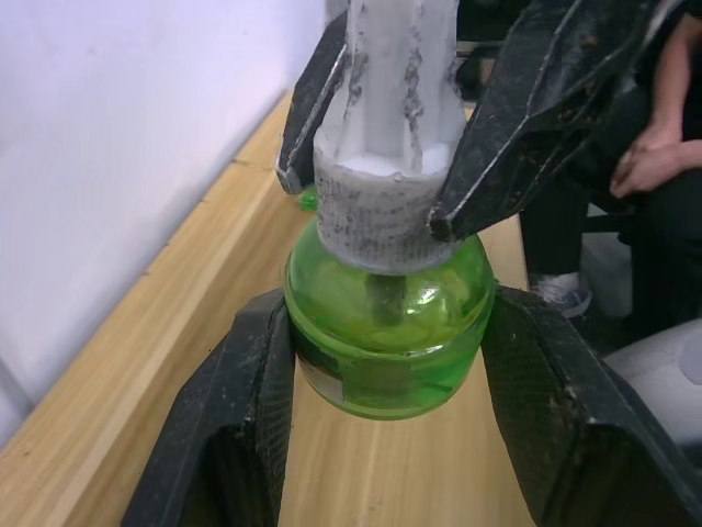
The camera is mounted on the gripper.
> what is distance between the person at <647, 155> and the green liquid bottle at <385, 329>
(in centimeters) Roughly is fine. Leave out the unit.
97
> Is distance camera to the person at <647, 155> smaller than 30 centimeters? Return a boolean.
false
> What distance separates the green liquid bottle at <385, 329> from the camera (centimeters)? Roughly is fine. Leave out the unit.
7
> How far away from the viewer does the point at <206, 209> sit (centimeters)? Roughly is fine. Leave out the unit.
39
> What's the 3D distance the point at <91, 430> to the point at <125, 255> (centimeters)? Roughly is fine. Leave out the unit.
13
